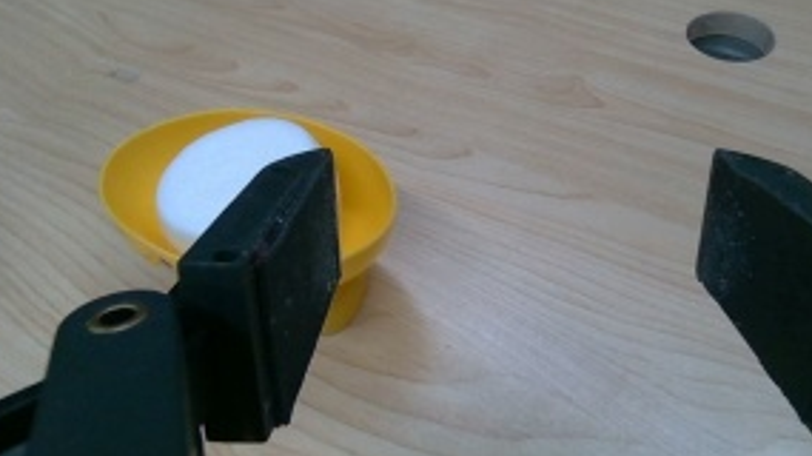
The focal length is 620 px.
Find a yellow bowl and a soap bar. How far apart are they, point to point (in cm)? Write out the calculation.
Yellow bowl: at (141, 158), depth ~ 25.7 cm
Soap bar: at (223, 158), depth ~ 23.7 cm
Gap across the image ~ 4.3 cm
Depth gap = 25.7 - 23.7 = 2.0 cm
Total distance = sqrt(gap across the image**2 + depth gap**2) = sqrt(4.3**2 + 2.0**2) = 4.7 cm
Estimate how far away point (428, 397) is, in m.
0.232
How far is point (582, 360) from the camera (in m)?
0.238
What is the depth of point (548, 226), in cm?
28.2
